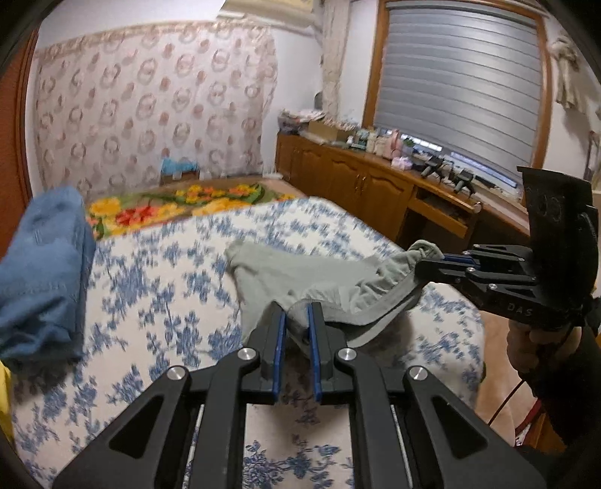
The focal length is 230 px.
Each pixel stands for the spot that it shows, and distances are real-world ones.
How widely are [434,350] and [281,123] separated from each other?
2.322 m

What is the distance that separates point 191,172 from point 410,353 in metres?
1.916

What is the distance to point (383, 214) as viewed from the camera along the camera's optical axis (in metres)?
1.400

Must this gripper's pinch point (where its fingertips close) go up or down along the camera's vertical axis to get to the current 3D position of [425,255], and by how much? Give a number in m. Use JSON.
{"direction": "up", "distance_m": 0.029}

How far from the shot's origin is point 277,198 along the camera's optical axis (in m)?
1.248

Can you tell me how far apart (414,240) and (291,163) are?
4.324 ft

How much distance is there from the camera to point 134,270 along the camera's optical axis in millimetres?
270

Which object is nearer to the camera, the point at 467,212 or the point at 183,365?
the point at 183,365

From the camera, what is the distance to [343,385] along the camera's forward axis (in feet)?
0.217

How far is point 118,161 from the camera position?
53.66 inches

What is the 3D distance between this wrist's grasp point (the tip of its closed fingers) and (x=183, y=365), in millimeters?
145

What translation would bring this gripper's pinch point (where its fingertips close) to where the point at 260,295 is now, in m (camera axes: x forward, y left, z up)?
(0.127, 0.044, -0.017)

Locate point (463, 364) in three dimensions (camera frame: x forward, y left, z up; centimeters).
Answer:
(21.2, -21.0, -14.6)

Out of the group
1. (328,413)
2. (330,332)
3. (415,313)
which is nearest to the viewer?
(330,332)

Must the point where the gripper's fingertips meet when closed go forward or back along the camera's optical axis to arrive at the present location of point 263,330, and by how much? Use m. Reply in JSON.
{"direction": "back", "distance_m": 0.035}

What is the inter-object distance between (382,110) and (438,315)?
195.0 cm

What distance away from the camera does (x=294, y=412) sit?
0.165 metres

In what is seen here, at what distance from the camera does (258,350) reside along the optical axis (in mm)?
82

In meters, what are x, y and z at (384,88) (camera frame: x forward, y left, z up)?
(1.531, -0.732, 1.383)

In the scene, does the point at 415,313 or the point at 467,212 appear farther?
the point at 467,212

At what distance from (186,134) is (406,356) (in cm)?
209.8

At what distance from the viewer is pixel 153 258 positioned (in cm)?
29.7

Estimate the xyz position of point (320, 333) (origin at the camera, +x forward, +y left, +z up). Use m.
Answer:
(0.090, -0.009, -0.034)

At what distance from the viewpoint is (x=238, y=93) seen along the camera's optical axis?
64.86 inches

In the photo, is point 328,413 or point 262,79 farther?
point 262,79

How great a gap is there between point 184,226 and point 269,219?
0.533 feet

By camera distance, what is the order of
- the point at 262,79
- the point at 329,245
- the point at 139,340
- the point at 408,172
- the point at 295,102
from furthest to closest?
the point at 295,102, the point at 262,79, the point at 408,172, the point at 329,245, the point at 139,340
